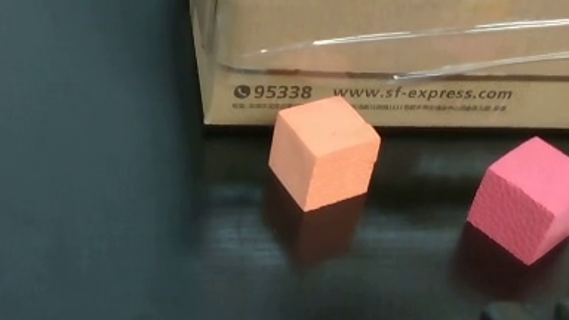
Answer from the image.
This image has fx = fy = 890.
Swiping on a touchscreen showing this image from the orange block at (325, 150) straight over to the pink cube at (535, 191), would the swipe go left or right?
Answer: Right
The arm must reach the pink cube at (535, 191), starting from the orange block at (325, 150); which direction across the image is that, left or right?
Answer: Right
